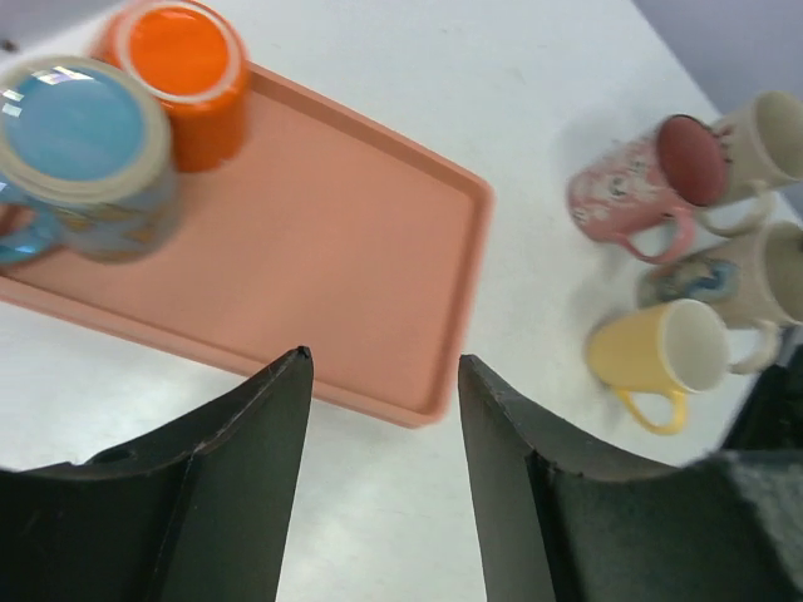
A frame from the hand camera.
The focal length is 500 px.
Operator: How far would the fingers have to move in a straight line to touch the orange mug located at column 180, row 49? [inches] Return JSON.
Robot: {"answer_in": 10.7}
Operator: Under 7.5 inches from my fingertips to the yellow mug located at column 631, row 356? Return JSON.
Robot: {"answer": false}
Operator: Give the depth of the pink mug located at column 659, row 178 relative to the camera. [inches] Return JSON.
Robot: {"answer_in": 16.3}
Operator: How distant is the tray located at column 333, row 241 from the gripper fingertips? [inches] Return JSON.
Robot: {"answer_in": 10.8}
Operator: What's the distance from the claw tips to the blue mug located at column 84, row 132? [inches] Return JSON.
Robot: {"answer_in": 8.4}
